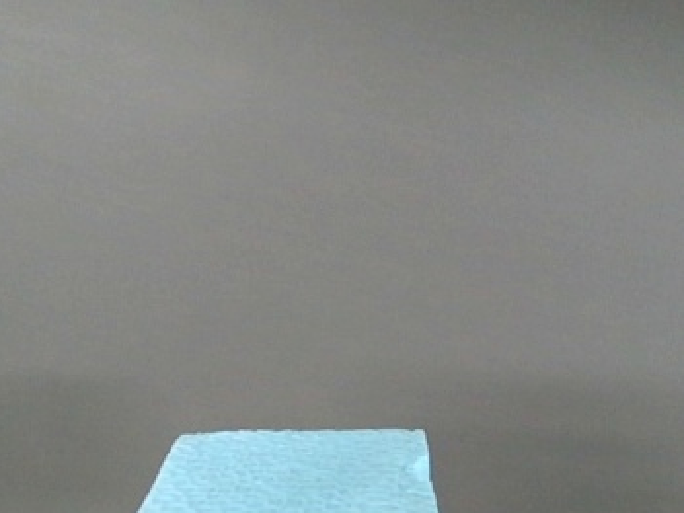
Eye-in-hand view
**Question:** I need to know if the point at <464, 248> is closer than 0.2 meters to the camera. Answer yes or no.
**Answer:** no

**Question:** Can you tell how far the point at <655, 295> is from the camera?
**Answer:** 0.406 meters

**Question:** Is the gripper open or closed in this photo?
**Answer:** This cannot be determined, as no pair of gripper fingers is clearly visible.

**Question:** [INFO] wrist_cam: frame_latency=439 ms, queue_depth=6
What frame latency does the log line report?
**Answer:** The log line reports a frame latency of 439 ms.

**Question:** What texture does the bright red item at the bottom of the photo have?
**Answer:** The item at the bottom is light blue rather than red, and its surface appears finely wrinkled.

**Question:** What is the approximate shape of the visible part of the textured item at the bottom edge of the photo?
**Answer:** Roughly a trapezoid

